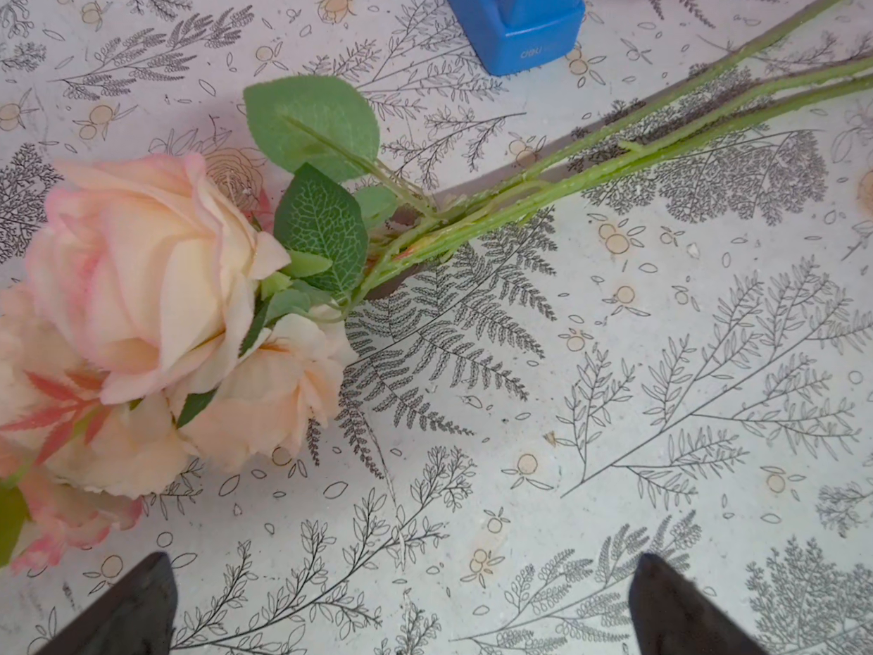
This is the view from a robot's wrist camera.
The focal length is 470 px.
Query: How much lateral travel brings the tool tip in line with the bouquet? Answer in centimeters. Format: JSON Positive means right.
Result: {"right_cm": -6}
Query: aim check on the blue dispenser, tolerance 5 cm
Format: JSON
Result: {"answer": false}
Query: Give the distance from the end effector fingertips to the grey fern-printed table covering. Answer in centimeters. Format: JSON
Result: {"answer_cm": 20}
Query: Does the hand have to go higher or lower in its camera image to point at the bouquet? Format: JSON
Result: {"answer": "up"}
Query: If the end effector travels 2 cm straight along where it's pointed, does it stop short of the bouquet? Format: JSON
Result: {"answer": true}
